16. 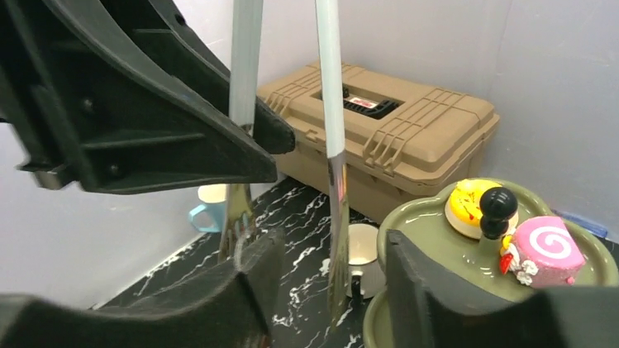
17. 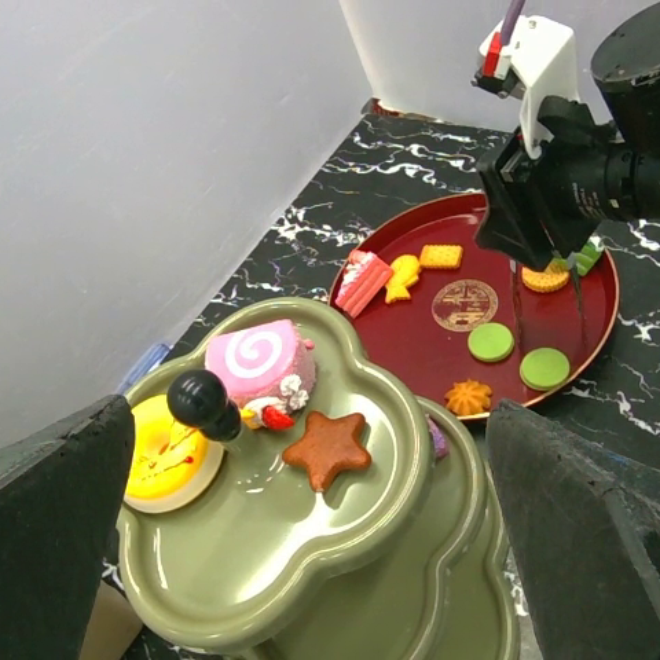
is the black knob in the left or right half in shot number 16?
right

